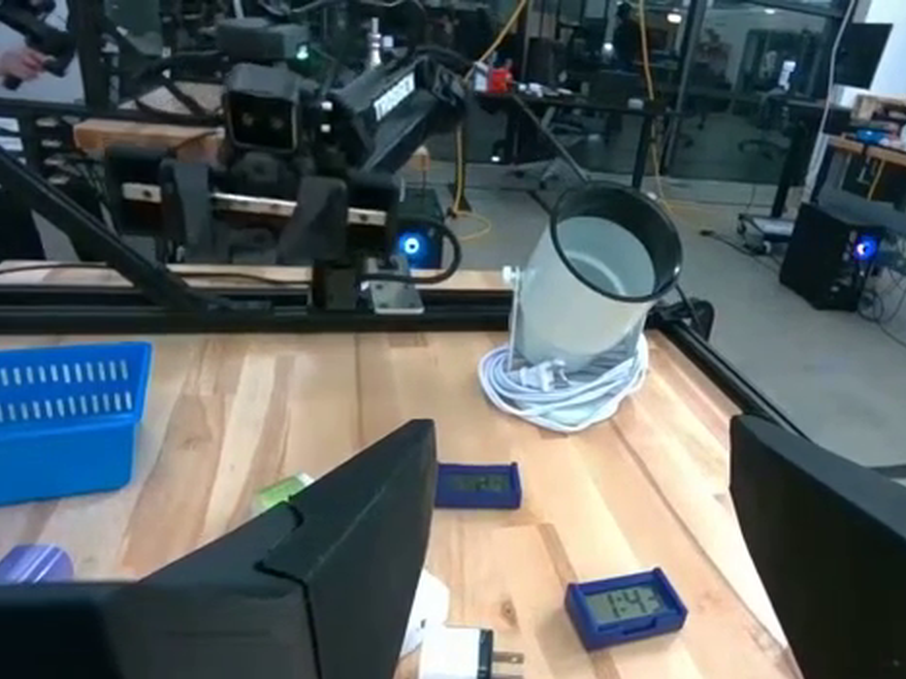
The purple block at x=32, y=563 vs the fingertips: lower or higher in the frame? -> lower
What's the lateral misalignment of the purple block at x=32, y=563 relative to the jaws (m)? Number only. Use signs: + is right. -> -0.263
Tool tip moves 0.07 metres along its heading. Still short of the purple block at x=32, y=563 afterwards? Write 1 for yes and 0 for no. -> 1
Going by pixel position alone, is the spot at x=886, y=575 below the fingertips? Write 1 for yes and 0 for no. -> 1
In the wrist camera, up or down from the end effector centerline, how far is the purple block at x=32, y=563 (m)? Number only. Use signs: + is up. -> -0.157
